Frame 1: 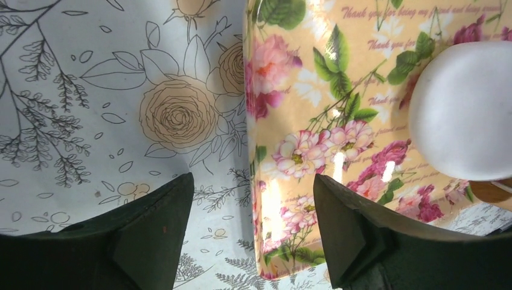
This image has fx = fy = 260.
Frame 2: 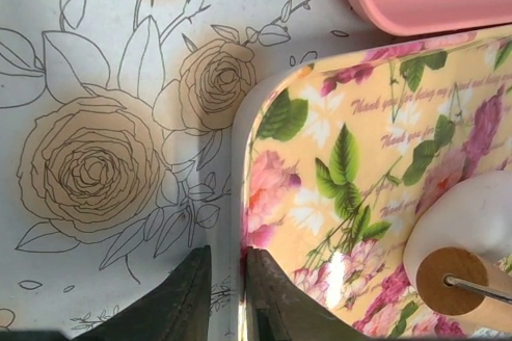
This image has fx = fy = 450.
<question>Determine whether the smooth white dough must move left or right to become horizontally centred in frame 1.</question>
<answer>left</answer>
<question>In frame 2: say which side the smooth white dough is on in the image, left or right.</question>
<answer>right</answer>
